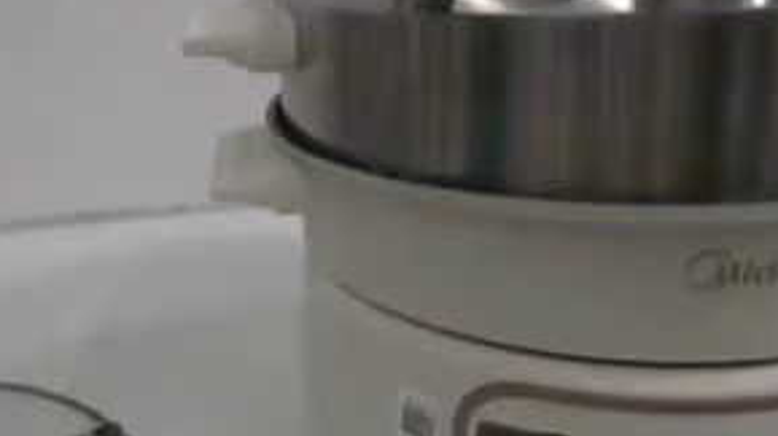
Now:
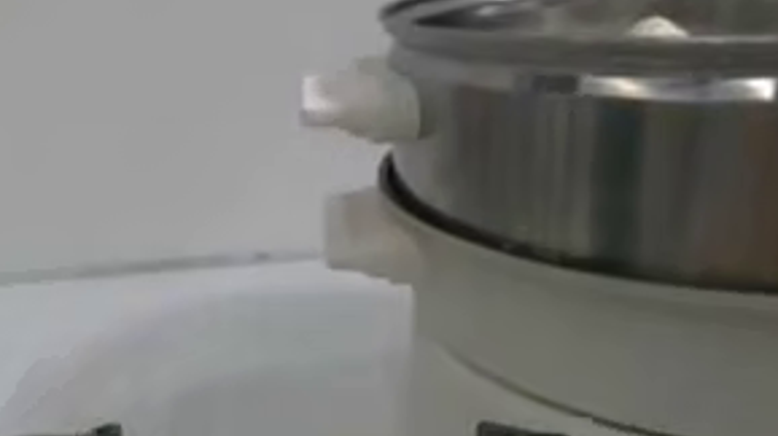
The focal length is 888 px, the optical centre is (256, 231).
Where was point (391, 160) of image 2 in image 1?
[279, 100]
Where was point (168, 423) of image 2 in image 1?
[73, 368]
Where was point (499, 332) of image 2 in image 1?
[383, 256]
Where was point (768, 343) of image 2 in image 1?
[628, 253]
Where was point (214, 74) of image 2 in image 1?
[127, 25]
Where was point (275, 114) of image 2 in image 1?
[190, 66]
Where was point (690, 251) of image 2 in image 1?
[555, 164]
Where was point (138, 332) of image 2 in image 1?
[49, 283]
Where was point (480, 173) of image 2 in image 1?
[362, 97]
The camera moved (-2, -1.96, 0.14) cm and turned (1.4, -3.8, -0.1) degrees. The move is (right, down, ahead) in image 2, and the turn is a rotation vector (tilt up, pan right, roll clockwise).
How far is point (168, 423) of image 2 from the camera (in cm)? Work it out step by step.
Match in image 1: (73, 368)
Lens distortion: small
Without the rotation = (73, 368) rotated by (-1.4, 3.8, 0.1) degrees = (133, 388)
Parallax in x = 133 - 168 = -35 px
Pixels from centre = 133 - 256 = -123 px
Depth = (focal length * move right - pixels from centre * move ahead) / parallax = (888 * (-2) - (-123) * 0.14) / (-35) = (-1776 - (-17.22)) / (-35) = -1758.78 / (-35) = 50.3 cm
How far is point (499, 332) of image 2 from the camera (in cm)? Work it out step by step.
Match in image 1: (383, 256)
Lens distortion: small
Without the rotation = (383, 256) rotated by (-1.4, 3.8, 0.1) degrees = (444, 278)
Parallax in x = 444 - 499 = -55 px
Pixels from centre = 444 - 256 = 188 px
Depth = (focal length * move right - pixels from centre * move ahead) / parallax = (888 * (-2) - 188 * 0.14) / (-55) = (-1776 - 26.32) / (-55) = -1802.32 / (-55) = 32.8 cm
